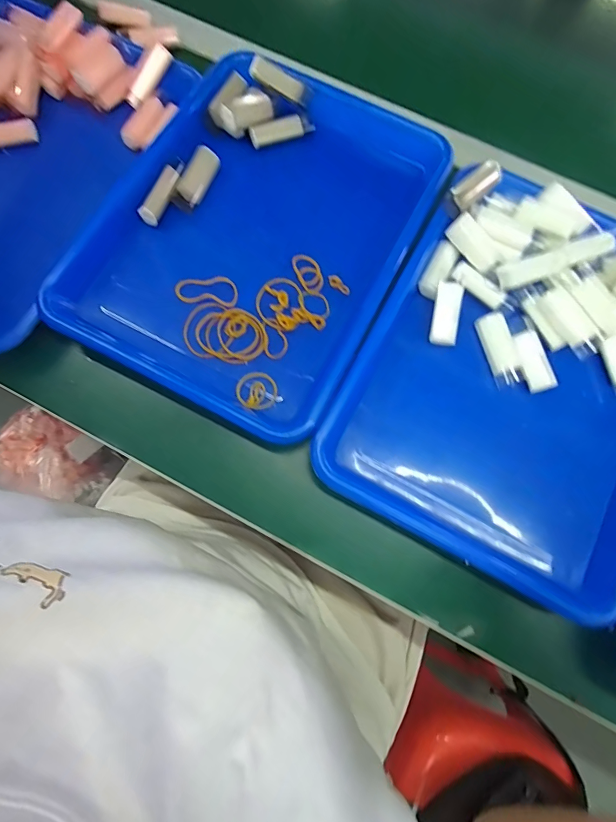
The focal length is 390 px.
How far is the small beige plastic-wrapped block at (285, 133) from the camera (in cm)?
37.7
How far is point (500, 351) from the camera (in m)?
0.323
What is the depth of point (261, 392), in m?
0.321
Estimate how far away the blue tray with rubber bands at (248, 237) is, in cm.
34.2
